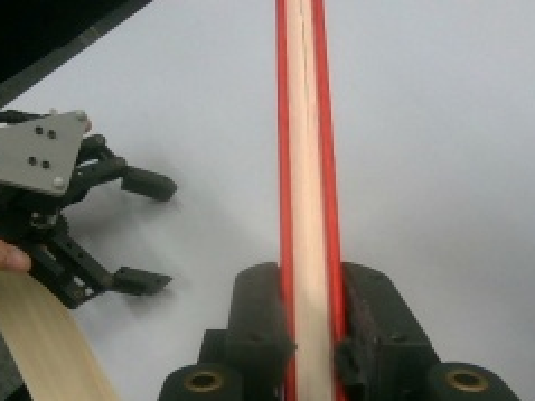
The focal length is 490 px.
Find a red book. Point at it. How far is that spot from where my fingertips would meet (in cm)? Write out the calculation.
Where the fingertips would meet: at (302, 297), depth: about 11.2 cm
Red book: at (307, 169), depth: about 11.1 cm
Forward = object depth - fingertip depth = 11.1 - 11.2 = -0.1 cm
Right of the fingertips: about 0.1 cm
Down from the fingertips: about -2.9 cm
Distance = sqrt(forward^2 + right^2 + down^2) = sqrt((-0.1)^2 + 0.1^2 + (-2.9)^2) = 2.9 cm
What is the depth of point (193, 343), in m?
0.352
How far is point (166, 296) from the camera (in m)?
0.370
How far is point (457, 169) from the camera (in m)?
0.357
